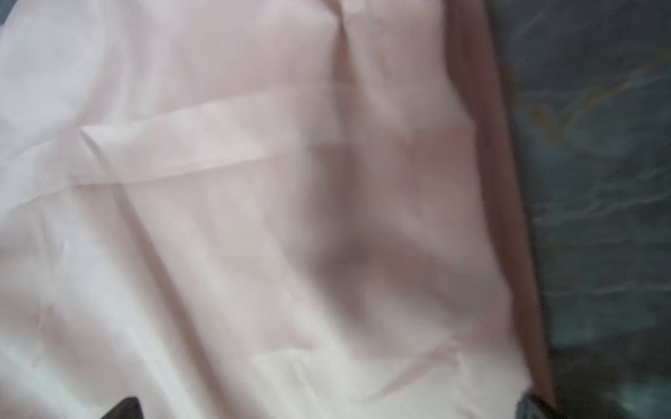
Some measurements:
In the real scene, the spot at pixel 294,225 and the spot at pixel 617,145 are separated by 90 millimeters, point to point.
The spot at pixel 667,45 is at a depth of 85 millimeters.
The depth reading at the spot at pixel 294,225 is 128 millimeters.
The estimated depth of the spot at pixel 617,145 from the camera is 90 millimeters.
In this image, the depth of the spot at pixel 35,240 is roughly 225 millimeters.
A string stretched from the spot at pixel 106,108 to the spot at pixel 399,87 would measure 137 millimeters.
